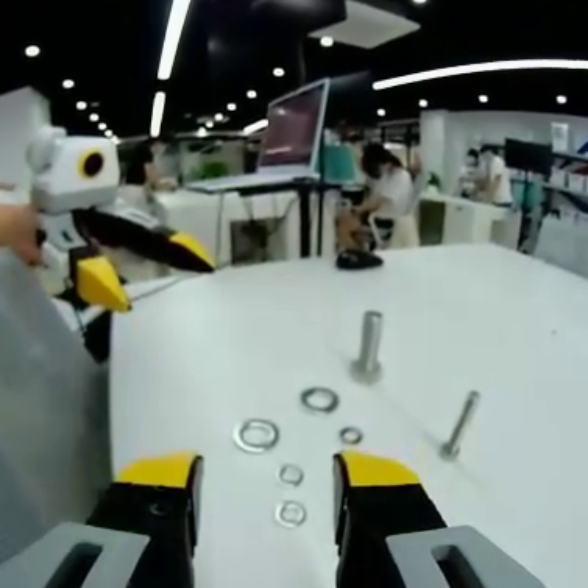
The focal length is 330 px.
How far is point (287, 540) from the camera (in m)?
0.16
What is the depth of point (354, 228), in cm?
220.3
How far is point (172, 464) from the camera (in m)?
0.09
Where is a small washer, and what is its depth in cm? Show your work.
Pixel: (255, 435)
Endpoints: (234, 436), (278, 436)
Apparent span = 278 - 234 = 44 px
True span ≈ 3.4 cm
Depth = focal length × true span / apparent span = 330 × 3.4 / 44 = 25.5 cm
